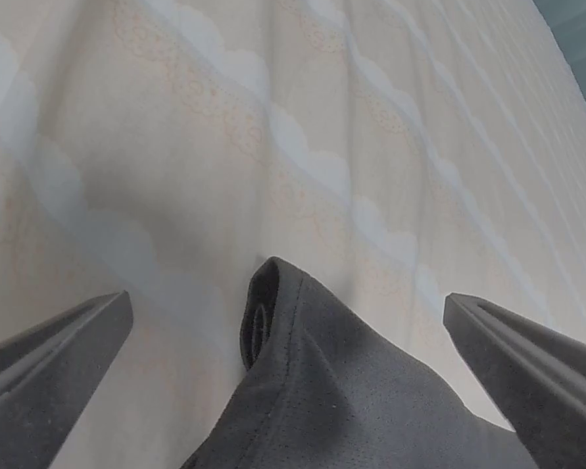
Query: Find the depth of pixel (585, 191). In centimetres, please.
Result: 53.7 cm
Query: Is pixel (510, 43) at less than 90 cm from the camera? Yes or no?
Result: yes
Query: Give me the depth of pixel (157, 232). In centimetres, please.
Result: 10.2 cm
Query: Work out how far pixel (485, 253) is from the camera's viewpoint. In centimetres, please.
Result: 22.3 cm
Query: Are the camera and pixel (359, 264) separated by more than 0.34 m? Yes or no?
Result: no
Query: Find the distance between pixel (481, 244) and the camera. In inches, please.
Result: 8.7 in
